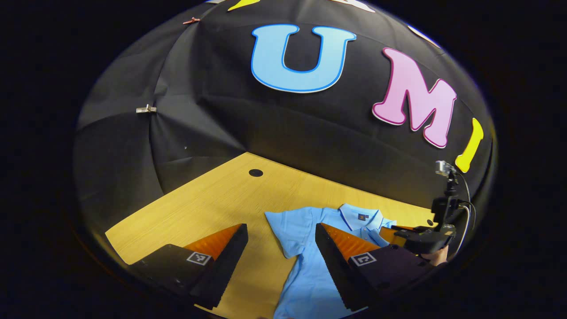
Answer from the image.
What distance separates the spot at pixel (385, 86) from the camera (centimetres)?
26.9

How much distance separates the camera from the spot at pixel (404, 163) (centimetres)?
36.7

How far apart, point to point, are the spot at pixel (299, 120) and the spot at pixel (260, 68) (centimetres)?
24.9

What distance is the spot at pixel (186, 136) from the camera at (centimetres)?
52.6

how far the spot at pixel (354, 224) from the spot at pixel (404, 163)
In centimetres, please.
30.5

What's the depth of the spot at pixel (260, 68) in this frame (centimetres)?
36.5

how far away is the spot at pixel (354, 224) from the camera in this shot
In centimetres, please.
33.1

